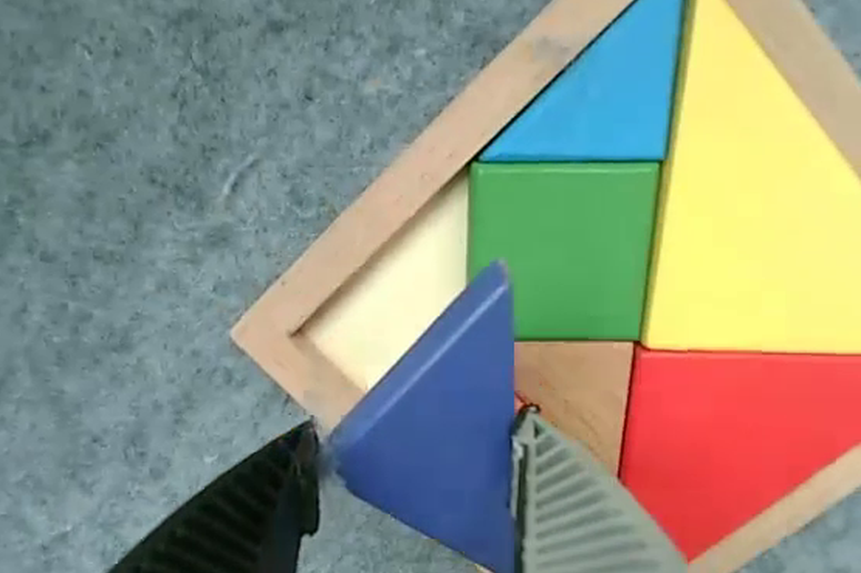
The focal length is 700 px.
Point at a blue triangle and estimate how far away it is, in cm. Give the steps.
Pixel: (604, 109)
Endpoints: (577, 59), (665, 149)
Span in the image = √((665 − 577)² + (149 − 59)²) = 126 px
True span ≈ 2.4 cm
Distance from the camera = focal length × true span ÷ span in the image = 700 × 2.4 ÷ 126 = 13.3 cm
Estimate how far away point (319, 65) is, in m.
0.141
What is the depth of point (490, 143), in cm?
13.8
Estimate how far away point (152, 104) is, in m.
0.146
